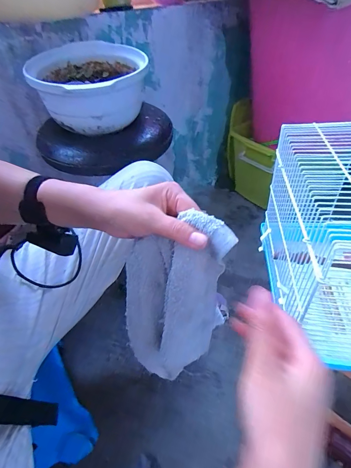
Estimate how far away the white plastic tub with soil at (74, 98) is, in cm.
62.4
